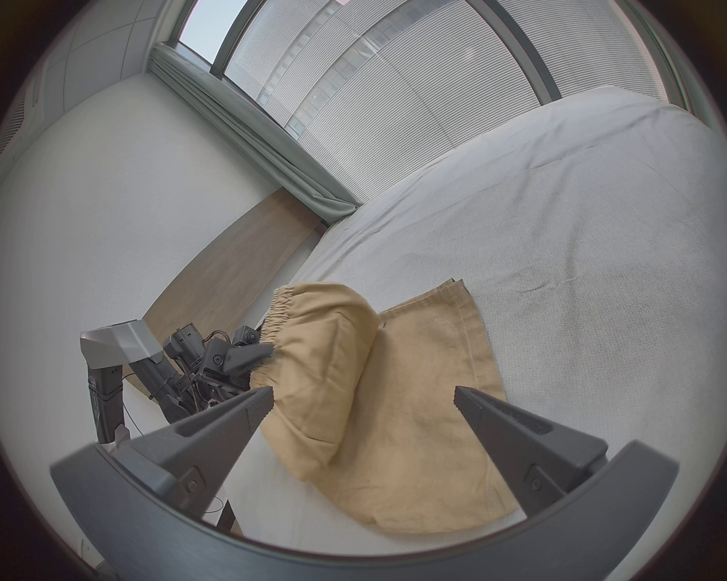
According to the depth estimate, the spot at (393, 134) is 37.2 inches from the camera.
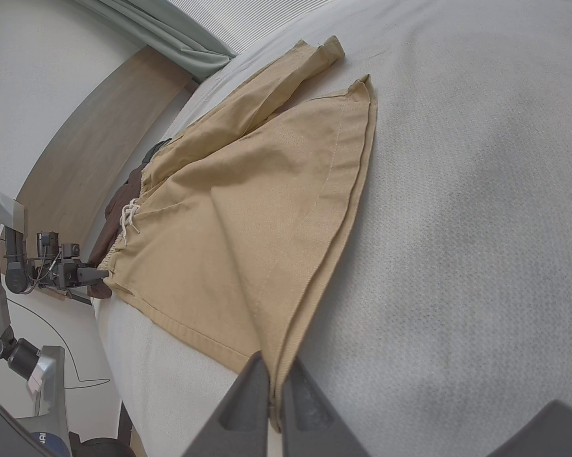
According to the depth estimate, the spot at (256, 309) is 3.6 inches from the camera.
